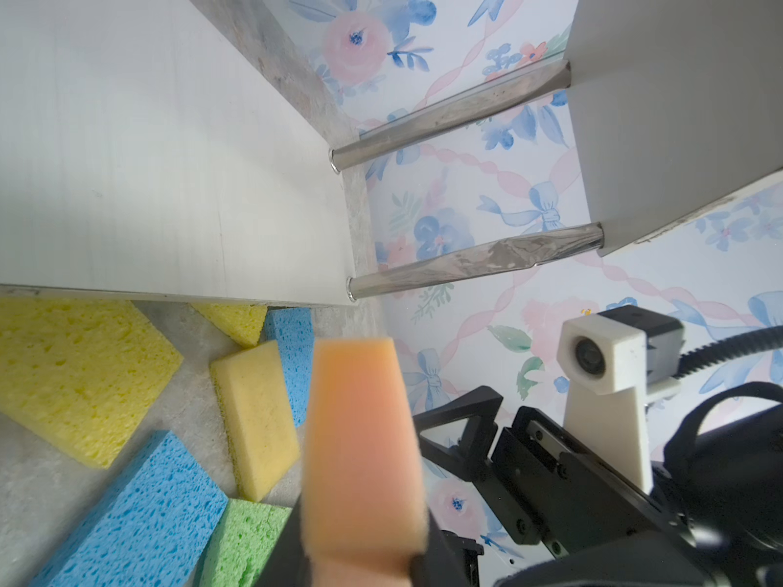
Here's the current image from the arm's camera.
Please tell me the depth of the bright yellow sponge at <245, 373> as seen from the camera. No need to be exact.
0.28 meters
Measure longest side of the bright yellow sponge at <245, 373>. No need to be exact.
0.12 meters
